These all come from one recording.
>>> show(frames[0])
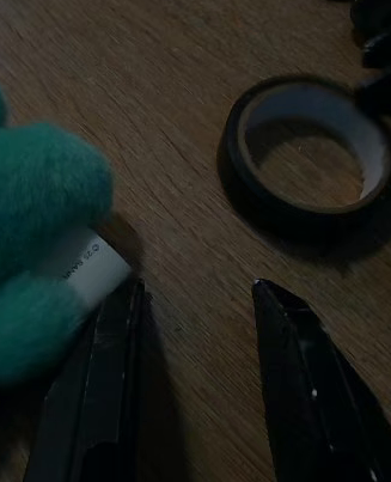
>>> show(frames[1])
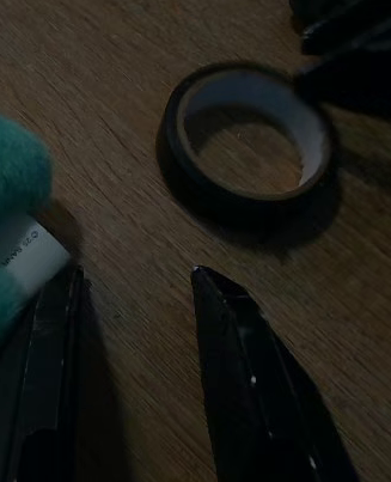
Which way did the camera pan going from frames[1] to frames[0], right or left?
Left.
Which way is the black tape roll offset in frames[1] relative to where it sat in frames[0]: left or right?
Left.
